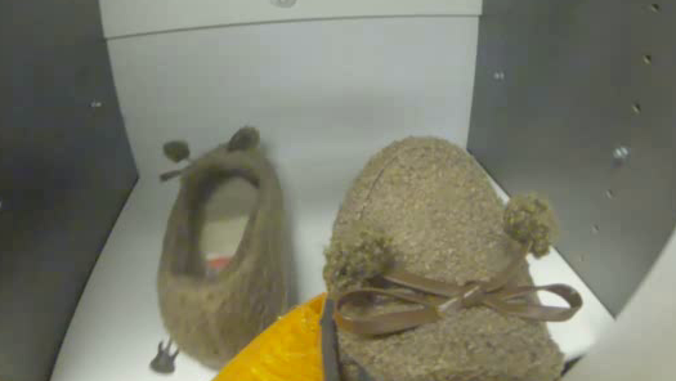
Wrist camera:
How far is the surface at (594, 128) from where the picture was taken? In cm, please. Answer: 22.6
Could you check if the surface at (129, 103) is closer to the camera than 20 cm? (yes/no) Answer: No
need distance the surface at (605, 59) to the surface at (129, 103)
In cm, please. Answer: 38.6
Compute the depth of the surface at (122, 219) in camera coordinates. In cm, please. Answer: 33.2
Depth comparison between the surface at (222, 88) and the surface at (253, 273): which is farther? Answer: surface at (222, 88)
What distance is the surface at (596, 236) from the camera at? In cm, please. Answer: 23.8
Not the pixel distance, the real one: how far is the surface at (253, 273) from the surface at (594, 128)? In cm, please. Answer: 21.9
